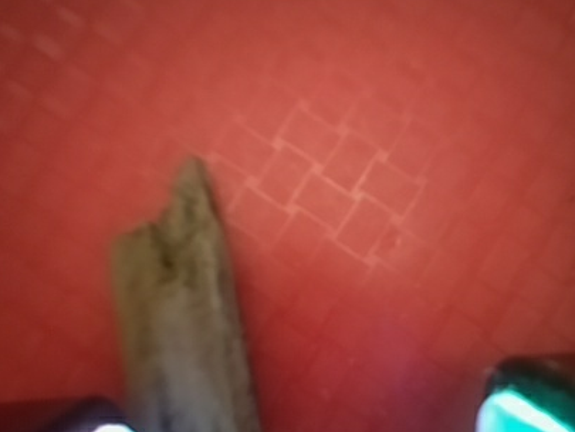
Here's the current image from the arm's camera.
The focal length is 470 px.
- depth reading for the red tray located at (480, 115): 9.8cm
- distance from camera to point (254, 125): 9.8cm
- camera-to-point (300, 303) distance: 9.5cm
